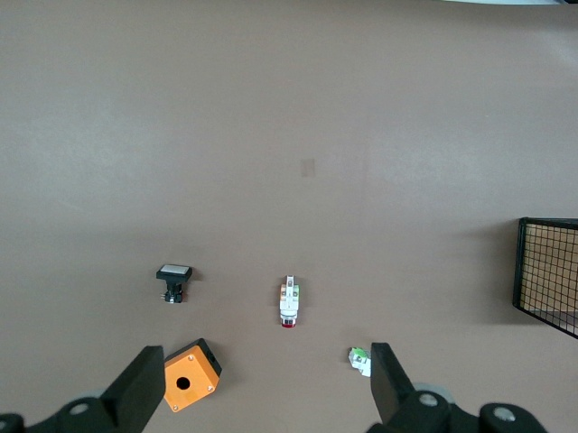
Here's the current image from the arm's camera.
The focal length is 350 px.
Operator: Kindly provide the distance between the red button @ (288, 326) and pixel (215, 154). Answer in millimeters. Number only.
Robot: 310
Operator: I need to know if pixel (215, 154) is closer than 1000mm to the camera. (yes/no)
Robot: Yes
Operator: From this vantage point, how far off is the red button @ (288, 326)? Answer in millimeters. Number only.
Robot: 585
